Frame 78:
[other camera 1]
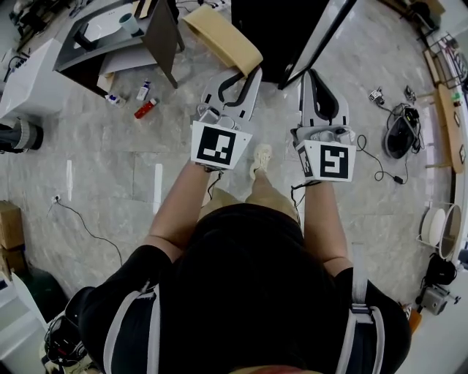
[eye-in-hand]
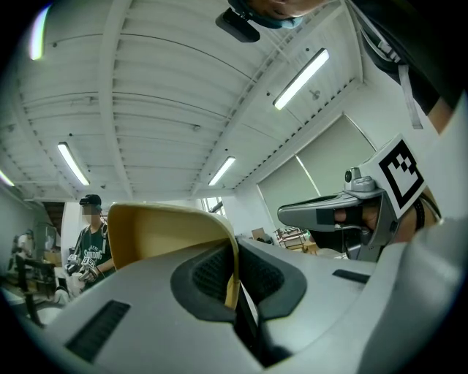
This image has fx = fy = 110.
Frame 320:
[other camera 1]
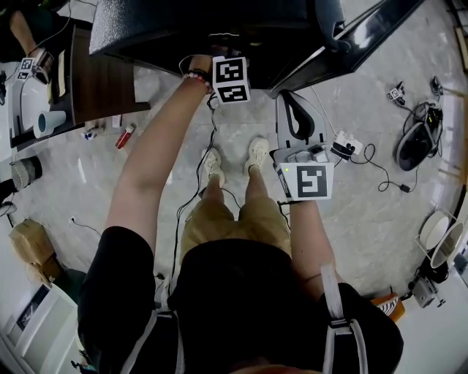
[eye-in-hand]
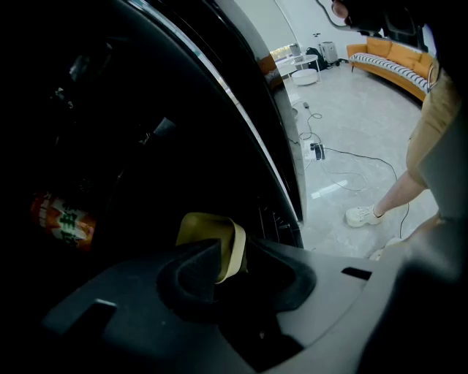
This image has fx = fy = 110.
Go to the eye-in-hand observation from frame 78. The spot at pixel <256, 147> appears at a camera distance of 292 centimeters.
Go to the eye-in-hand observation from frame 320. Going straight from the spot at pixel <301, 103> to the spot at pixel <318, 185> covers 133 centimeters.
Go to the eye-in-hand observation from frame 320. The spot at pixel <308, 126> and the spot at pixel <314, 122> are 11 centimeters apart.
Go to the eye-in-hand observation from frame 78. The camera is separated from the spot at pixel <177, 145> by 204 centimeters.
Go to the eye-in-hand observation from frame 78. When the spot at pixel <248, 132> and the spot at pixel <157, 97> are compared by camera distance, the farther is the spot at pixel <248, 132>.
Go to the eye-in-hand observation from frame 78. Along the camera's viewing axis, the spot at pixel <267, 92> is 155 centimeters out.
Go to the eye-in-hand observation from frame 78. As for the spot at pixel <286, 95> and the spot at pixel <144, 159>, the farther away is the spot at pixel <144, 159>.
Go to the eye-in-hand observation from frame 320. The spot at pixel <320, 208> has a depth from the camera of 71 centimeters.
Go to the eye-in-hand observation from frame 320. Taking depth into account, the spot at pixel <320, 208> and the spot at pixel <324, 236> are 21 centimeters apart.
